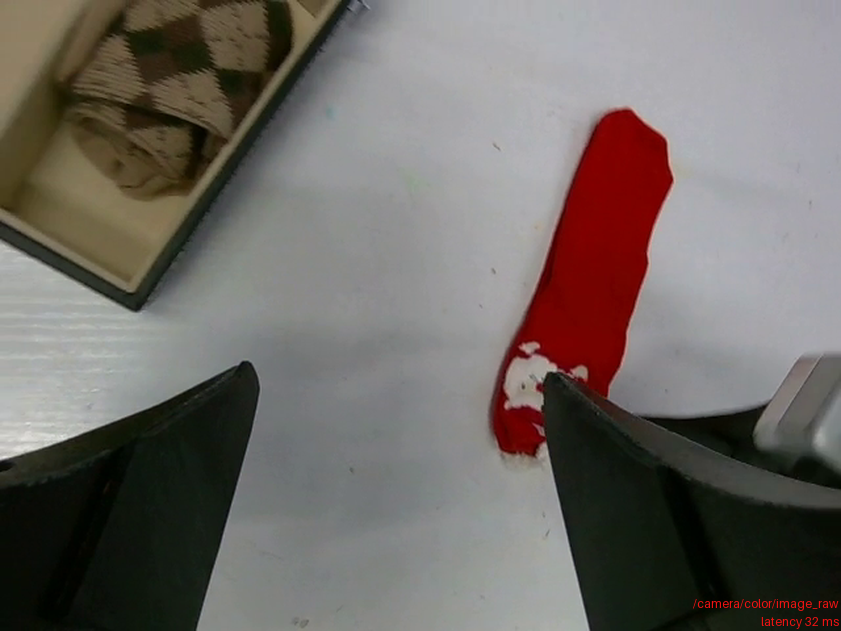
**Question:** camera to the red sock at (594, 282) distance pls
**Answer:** 13.5 inches

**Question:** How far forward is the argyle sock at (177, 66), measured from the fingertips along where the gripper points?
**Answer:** 4.3 inches

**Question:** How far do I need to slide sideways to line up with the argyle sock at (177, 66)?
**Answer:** 3.3 inches to the left

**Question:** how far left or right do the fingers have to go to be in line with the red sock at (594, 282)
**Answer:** 4.8 inches to the right

